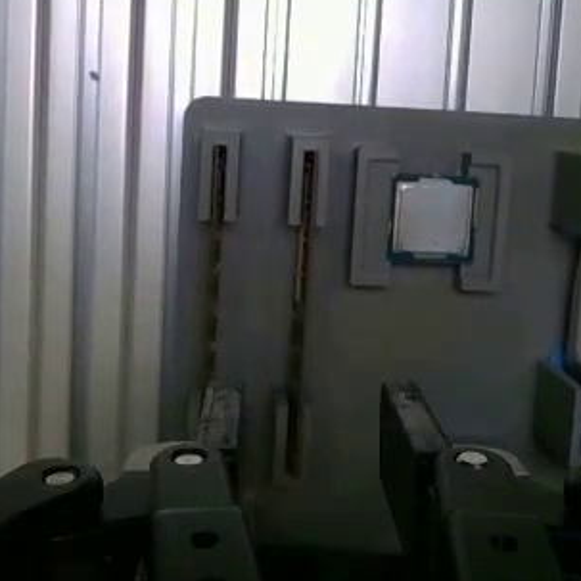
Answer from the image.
Which side of the processor chip at pixel (428,219), left or right as the camera sees it, would you poke so that it slides farther from the ram at pixel (300,292)?
1. right 2. left
Answer: 2. left
Which of the two gets the smaller horizontal pixel coordinate, the ram at pixel (300,292) or the processor chip at pixel (428,219)?
1. the processor chip 2. the ram
Answer: 2. the ram
